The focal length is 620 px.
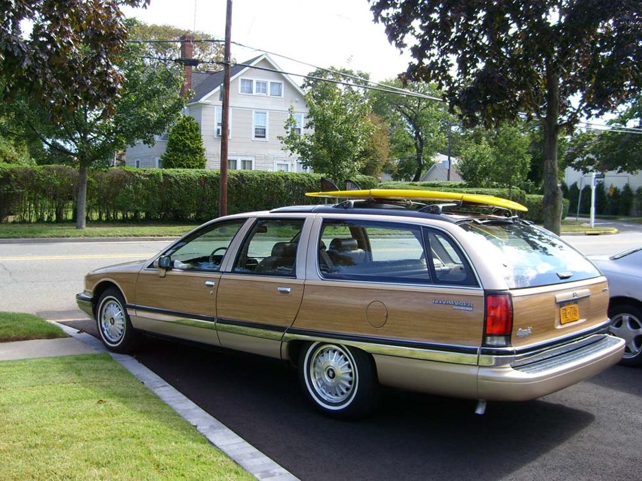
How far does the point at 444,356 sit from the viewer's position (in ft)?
14.0

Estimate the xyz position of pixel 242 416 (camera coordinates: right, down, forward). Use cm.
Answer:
(-62, 140, 490)

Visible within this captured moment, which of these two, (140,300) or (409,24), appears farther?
(409,24)

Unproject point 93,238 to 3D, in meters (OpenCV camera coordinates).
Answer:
(-7.78, -0.08, 21.15)

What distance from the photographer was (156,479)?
3480 mm

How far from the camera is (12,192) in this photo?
916 inches

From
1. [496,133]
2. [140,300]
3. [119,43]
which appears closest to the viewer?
[140,300]

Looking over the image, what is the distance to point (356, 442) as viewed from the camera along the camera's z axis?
4.40 metres

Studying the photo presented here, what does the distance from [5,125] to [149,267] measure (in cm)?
1755

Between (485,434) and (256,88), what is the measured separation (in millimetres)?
37487

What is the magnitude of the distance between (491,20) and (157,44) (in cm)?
4673

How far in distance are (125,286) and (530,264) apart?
412 cm

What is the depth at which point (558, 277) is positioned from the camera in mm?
4689

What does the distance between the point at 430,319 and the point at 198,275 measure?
8.02 feet

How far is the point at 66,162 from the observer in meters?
22.2

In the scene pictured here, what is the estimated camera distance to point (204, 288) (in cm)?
573

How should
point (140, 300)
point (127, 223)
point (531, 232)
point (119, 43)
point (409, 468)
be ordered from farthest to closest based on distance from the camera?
point (127, 223) → point (119, 43) → point (140, 300) → point (531, 232) → point (409, 468)

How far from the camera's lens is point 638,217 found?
51.1 metres

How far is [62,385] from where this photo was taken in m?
5.10

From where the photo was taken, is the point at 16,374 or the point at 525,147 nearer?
the point at 16,374

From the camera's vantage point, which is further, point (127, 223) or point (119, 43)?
point (127, 223)

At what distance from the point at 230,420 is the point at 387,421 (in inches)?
48.6

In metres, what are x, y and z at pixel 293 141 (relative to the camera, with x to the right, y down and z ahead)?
(-1.18, -4.32, 26.96)
